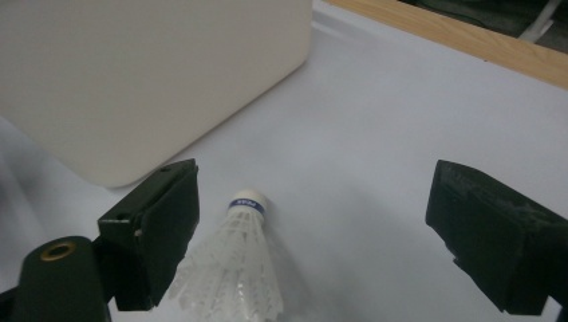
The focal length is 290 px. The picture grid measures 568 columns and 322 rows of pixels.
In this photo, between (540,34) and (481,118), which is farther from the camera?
(540,34)

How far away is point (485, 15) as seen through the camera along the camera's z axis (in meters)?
1.429

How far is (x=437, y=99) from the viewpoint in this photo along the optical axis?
27.0 centimetres

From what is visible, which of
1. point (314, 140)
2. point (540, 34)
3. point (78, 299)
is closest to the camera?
point (78, 299)

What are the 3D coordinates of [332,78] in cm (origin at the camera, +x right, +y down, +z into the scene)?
(5.0, -8.3, 29.6)

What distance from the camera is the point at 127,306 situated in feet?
0.219

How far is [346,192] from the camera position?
221 millimetres

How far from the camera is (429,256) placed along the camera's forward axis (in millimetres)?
191

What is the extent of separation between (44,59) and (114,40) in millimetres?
32

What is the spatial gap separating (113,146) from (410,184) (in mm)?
214

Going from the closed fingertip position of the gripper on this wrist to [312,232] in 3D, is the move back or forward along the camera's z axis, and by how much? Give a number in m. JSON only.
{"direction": "forward", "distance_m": 0.093}

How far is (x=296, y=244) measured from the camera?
0.658ft

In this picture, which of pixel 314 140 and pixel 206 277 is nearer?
pixel 206 277

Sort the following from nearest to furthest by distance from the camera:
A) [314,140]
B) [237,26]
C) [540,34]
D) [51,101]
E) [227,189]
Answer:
[51,101], [237,26], [227,189], [314,140], [540,34]

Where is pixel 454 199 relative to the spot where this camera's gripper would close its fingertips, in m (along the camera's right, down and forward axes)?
(0.038, 0.004, -0.034)

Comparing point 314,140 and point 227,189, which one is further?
point 314,140

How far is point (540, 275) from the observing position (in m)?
0.060

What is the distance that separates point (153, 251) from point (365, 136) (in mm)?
213

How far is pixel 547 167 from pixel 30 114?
1.133ft

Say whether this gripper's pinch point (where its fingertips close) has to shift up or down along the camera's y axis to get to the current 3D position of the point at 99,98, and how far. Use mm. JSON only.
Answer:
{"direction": "up", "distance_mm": 42}

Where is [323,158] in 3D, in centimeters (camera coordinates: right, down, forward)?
(3.3, -0.1, 24.0)

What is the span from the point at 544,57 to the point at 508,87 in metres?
0.108

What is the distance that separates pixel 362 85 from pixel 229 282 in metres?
0.215

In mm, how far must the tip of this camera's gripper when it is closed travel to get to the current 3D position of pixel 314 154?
132

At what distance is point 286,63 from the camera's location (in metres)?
0.275

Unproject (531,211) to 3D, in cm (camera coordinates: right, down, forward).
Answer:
(5.4, 1.1, 6.3)

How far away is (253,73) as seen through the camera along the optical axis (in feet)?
0.811
